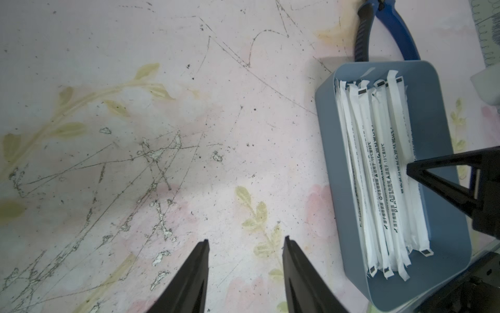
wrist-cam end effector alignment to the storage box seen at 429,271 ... 24.2 cm to the right / 14.7 cm down
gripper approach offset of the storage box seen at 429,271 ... 7.8 cm
